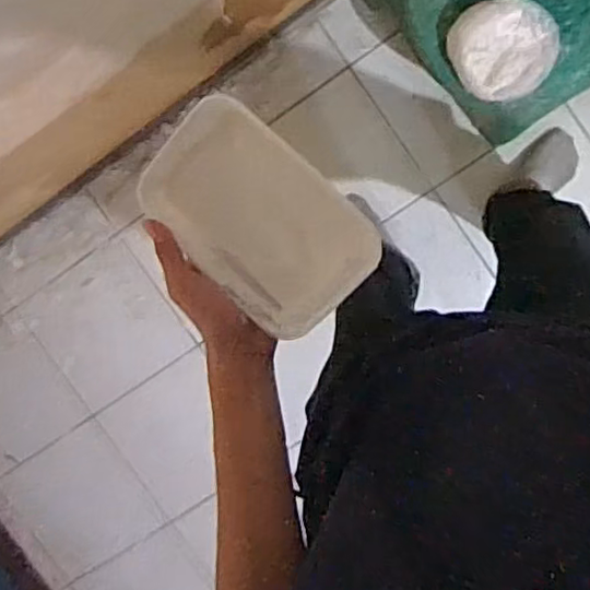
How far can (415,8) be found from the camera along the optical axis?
1.110 m

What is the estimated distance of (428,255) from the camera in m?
1.476

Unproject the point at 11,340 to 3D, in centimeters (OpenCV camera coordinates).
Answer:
(-65.5, 10.3, 161.8)

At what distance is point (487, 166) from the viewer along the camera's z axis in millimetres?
1407

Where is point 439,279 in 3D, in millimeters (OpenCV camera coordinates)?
(298, -36, 1480)

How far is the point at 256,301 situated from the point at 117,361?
1.204 meters

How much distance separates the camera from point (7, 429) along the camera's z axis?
1669 millimetres

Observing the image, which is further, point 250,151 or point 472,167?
point 472,167

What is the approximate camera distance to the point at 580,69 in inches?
43.60

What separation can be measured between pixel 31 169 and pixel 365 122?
705 mm

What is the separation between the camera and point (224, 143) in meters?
0.512

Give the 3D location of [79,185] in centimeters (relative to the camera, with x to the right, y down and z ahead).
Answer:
(-47.0, -24.0, 149.8)

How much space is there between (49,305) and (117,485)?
47.3 cm

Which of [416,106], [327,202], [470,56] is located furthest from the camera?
[416,106]

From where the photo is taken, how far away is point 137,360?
66.59 inches

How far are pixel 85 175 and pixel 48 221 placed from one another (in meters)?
0.133

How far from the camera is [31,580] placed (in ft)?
5.534

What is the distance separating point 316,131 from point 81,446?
0.928m

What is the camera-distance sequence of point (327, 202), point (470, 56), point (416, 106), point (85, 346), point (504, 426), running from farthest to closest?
1. point (85, 346)
2. point (416, 106)
3. point (470, 56)
4. point (504, 426)
5. point (327, 202)

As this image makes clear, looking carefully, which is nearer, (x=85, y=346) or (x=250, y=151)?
(x=250, y=151)

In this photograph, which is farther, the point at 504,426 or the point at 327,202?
the point at 504,426

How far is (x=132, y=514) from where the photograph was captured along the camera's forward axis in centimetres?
176.5

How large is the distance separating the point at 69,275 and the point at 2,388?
12.81 inches
